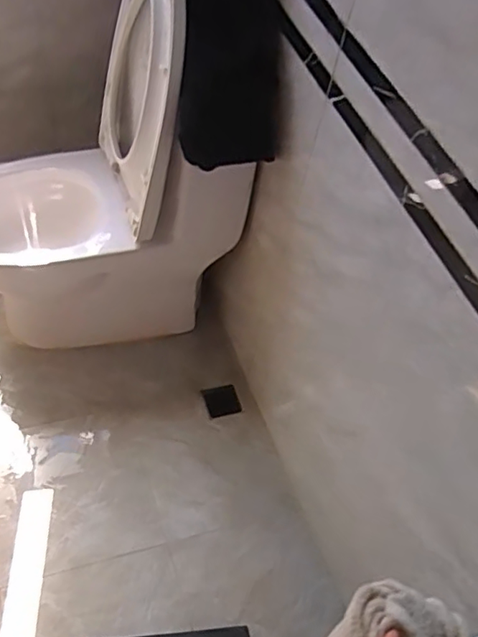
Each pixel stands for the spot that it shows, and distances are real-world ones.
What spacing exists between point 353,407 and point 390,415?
107 millimetres

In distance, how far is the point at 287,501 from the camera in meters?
1.304

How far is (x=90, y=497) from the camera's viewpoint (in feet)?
4.139

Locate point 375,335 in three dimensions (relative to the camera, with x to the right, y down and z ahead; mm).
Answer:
(212, 41, 927)

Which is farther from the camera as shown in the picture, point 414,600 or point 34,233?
point 34,233

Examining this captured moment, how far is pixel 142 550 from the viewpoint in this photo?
120.1cm

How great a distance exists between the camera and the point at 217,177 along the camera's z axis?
1.162 metres

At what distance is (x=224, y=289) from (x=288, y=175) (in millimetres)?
451

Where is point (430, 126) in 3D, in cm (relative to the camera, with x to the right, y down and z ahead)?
(22.5, -21.7, 77.0)

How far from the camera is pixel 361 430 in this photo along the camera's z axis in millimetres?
1025

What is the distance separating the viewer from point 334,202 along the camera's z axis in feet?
3.286

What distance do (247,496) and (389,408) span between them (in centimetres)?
52.7

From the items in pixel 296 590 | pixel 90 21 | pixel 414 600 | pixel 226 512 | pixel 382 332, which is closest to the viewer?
pixel 414 600

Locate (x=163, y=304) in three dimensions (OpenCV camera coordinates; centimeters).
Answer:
(-21.0, -2.0, 151.1)

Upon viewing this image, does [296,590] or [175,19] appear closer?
[175,19]

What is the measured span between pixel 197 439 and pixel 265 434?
0.178 m

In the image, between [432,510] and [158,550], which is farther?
[158,550]

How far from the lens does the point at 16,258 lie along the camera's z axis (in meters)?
1.234

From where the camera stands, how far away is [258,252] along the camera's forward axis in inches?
54.13

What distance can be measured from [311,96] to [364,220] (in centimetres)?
24.7

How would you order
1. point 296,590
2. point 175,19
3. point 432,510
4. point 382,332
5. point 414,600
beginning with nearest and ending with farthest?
point 414,600, point 432,510, point 382,332, point 175,19, point 296,590

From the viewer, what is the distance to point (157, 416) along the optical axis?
56.11 inches

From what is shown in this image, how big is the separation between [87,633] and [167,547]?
0.262m
